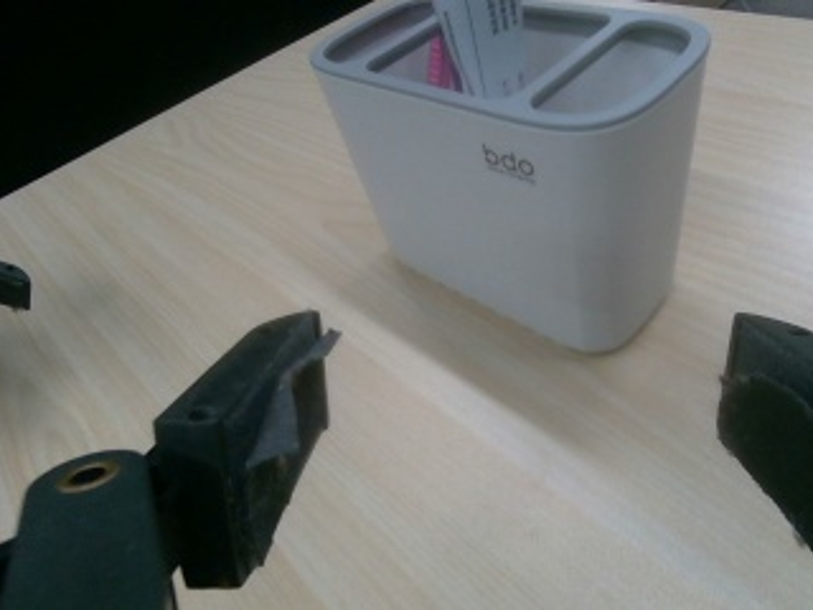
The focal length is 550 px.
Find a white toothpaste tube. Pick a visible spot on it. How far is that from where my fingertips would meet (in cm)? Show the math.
Where the fingertips would meet: pixel (515, 337), depth: about 11.2 cm
White toothpaste tube: pixel (489, 31), depth: about 18.8 cm
Ahead = object depth - fingertip depth = 18.8 - 11.2 = 7.6 cm
Right of the fingertips: about -0.3 cm
Down from the fingertips: about -10.0 cm
Straight-line distance = sqrt(ahead^2 + right^2 + down^2) = sqrt(7.6^2 + (-0.3)^2 + (-10.0)^2) = 12.6 cm
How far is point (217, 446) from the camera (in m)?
0.06
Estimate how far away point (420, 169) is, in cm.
21.7
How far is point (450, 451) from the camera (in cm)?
22.2
